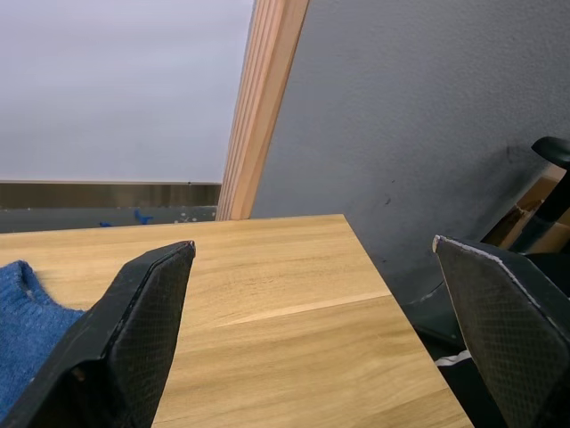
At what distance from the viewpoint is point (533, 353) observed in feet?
0.213

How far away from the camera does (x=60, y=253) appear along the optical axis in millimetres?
256

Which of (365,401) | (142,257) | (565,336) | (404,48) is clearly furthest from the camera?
(404,48)

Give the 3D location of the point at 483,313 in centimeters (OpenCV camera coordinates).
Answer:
(4.7, 2.4, 8.1)

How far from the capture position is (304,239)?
336 millimetres

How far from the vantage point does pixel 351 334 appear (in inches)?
10.53

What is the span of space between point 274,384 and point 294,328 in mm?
44

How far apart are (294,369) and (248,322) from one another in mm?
47

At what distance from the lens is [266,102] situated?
319 mm

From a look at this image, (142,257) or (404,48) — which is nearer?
(142,257)

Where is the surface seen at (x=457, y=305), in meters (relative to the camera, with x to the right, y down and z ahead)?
(0.049, 0.026, 0.098)

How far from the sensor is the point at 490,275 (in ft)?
0.257

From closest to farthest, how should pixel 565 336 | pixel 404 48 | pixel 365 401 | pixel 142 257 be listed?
pixel 565 336
pixel 142 257
pixel 365 401
pixel 404 48

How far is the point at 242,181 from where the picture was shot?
36.6cm

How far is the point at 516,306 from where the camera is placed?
0.230ft

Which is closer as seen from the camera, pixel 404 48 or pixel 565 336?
pixel 565 336

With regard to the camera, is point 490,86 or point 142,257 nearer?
point 142,257

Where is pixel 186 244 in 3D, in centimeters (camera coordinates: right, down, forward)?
(-2.7, 0.9, 9.5)

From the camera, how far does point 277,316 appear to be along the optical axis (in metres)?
0.265

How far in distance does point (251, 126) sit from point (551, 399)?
0.983 ft

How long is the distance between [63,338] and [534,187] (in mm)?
1034

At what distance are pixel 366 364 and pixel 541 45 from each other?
621 millimetres

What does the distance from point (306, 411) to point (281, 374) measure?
2.8 cm
